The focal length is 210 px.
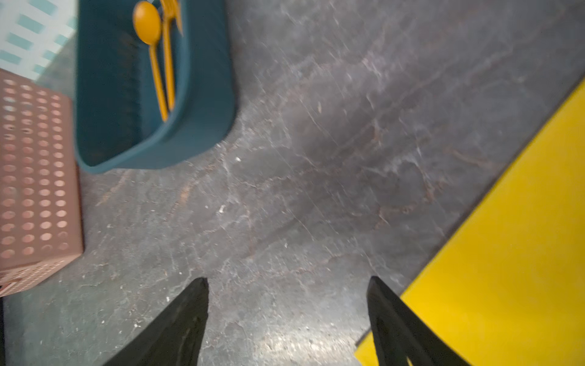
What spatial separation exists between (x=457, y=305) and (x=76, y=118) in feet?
1.11

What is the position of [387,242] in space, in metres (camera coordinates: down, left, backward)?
(0.041, -0.066, -0.134)

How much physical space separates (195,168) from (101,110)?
11.9 centimetres

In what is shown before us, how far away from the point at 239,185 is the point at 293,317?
0.11 metres

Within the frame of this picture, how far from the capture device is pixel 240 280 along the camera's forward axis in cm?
18.0

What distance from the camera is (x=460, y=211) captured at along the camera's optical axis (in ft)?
0.39

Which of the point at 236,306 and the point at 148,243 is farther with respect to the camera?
the point at 148,243

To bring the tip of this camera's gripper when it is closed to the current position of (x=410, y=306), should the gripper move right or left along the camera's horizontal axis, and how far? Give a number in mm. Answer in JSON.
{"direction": "right", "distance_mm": 77}

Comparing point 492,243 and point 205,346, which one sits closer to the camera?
point 492,243

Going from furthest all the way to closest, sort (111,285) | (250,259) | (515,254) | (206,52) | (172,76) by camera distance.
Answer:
(111,285) > (172,76) > (250,259) > (206,52) > (515,254)

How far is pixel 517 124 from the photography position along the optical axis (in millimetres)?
113

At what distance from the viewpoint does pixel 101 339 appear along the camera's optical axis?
0.856ft

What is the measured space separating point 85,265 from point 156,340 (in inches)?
13.82

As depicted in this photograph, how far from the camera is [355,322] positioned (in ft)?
0.45

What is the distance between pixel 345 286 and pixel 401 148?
0.10 m

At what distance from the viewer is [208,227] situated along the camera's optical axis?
201mm

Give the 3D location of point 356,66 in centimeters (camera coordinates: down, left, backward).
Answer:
(-7.7, -5.2, -15.4)

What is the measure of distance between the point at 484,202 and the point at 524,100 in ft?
0.19

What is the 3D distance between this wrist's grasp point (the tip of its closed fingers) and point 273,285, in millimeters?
80

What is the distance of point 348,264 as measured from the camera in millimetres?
143

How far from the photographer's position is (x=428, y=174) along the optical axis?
12.8 centimetres

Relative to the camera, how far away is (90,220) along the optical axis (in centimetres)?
30.1

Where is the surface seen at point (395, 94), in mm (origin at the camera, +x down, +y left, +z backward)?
(-52, -74, -141)

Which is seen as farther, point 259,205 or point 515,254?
point 259,205

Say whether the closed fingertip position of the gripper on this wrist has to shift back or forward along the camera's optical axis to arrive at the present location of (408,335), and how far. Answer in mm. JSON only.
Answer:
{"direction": "back", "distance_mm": 31}

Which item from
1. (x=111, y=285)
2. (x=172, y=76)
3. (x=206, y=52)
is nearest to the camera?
(x=206, y=52)

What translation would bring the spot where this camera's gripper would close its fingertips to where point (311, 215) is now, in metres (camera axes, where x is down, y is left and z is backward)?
(-0.022, -0.020, -0.063)
